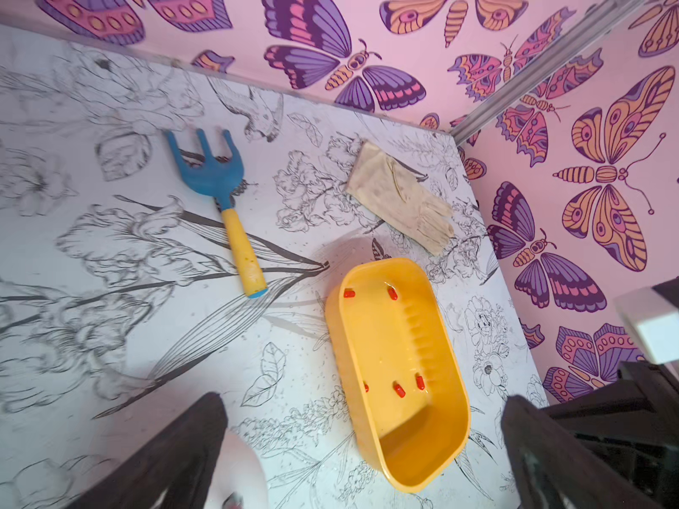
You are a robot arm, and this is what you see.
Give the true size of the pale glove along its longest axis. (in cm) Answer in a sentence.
The estimate for the length of the pale glove is 24.4 centimetres.
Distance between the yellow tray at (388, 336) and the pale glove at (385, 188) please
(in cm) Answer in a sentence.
The direct distance between the yellow tray at (388, 336) and the pale glove at (385, 188) works out to 25.2 centimetres.
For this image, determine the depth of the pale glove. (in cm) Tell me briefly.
The depth of the pale glove is 53.5 centimetres.
